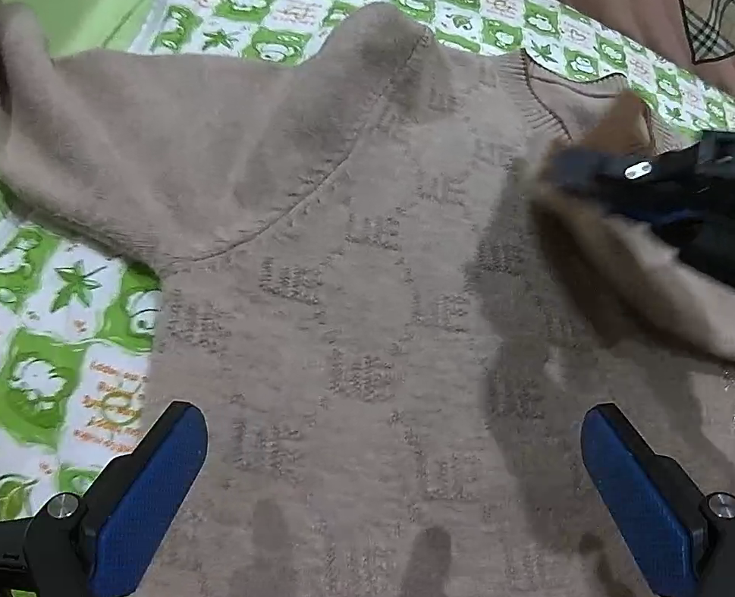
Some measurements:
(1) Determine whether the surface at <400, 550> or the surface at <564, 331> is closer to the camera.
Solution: the surface at <400, 550>
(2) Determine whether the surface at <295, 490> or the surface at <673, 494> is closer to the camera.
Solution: the surface at <673, 494>
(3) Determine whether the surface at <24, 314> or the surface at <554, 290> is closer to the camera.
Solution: the surface at <24, 314>
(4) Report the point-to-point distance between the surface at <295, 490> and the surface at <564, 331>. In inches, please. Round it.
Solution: around 5 inches
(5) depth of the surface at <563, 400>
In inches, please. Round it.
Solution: around 7 inches
